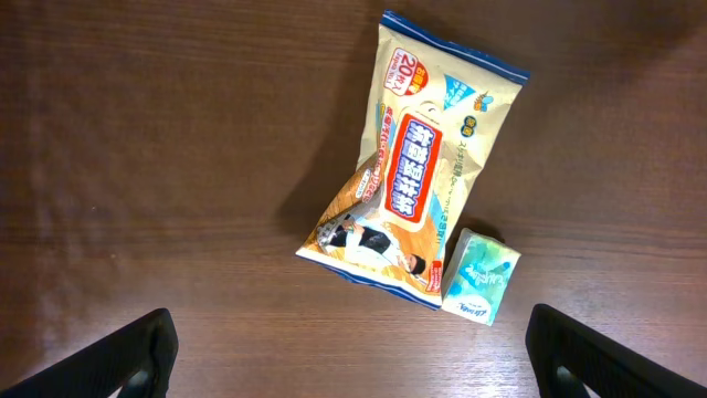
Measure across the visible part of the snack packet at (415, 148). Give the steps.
True size ≈ 21.6 cm
Edge pixels: (364, 283), (455, 45)
Apparent size = √((455 − 364)² + (283 − 45)²) = 255 px
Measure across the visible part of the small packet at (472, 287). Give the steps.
True size ≈ 7.4 cm
Edge pixels: (461, 315), (492, 239)
Apparent size = √((492 − 461)² + (315 − 239)²) = 82 px
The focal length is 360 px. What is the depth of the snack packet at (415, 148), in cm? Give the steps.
Distance = focal length × true size / apparent size = 360 × 21.6 / 255 = 30.5 cm
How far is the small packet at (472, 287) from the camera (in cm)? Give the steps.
Distance = focal length × true size / apparent size = 360 × 7.4 / 82 = 32.5 cm
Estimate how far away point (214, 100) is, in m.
0.314
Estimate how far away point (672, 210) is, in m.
0.359
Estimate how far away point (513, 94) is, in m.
0.318
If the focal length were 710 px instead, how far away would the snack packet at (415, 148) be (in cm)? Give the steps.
Distance = focal length × true size / apparent size = 710 × 21.6 / 255 = 60.1 cm
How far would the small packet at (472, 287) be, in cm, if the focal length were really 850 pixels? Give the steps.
Distance = focal length × true size / apparent size = 850 × 7.4 / 82 = 76.7 cm
